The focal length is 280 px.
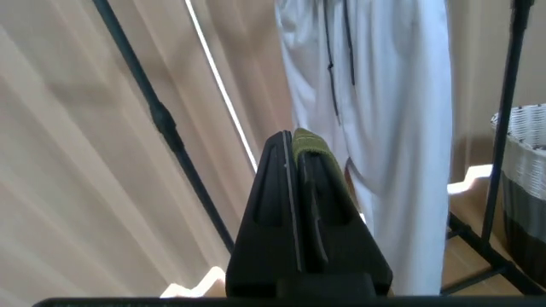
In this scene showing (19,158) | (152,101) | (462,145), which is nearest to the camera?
(152,101)

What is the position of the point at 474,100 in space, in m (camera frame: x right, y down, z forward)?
(0.655, -0.170, 0.883)

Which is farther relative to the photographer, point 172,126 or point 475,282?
point 475,282

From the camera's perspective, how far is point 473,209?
1035 mm

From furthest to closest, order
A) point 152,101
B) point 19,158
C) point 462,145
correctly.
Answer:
point 462,145 > point 19,158 > point 152,101

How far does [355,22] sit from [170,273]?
3.313 feet

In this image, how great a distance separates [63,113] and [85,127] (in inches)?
2.15

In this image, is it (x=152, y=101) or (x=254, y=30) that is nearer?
(x=152, y=101)

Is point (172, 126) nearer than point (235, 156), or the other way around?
point (172, 126)

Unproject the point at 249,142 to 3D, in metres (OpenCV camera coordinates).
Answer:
(-0.062, -0.031, 0.826)

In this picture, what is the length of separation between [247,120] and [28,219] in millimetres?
687

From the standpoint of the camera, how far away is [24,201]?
760 mm

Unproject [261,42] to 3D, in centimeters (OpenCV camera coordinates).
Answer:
(-2.3, -28.9, 72.2)

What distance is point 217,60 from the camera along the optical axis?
2.280 feet

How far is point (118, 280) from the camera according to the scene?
98.0 cm

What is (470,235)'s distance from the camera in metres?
0.977

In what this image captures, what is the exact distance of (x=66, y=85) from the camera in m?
0.643

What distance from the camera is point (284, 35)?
613mm

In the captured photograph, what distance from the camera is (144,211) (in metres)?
0.861

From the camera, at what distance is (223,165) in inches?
33.04

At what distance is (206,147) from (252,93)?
20.5cm

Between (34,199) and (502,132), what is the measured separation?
118.9 cm

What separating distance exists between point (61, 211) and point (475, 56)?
1291 millimetres
